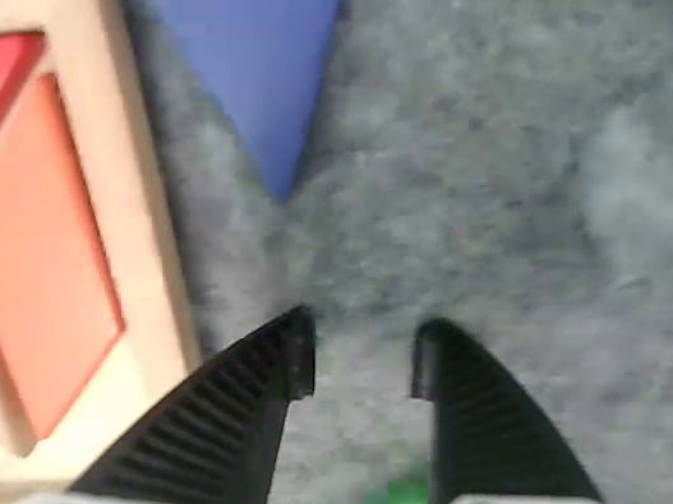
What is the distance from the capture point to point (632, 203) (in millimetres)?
104

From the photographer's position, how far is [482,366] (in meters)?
0.11

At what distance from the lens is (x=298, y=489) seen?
0.14m

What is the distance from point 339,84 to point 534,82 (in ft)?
0.11

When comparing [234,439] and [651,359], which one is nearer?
[234,439]

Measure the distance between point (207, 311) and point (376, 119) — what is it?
54 mm

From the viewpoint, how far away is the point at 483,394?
99mm

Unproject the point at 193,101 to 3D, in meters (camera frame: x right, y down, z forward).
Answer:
(-0.026, -0.027, 0.104)

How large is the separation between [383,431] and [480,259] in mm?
46

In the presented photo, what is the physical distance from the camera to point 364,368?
0.410 feet

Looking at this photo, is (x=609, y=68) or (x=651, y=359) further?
(x=651, y=359)

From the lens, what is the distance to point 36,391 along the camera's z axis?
0.13 meters

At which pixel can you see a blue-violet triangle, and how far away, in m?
(250, 19), 0.096 m

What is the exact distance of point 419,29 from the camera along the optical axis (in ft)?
0.31

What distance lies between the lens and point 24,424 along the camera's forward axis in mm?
138

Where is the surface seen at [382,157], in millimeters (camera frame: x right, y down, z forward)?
(8, -17, 105)

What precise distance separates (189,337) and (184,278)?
0.01 m
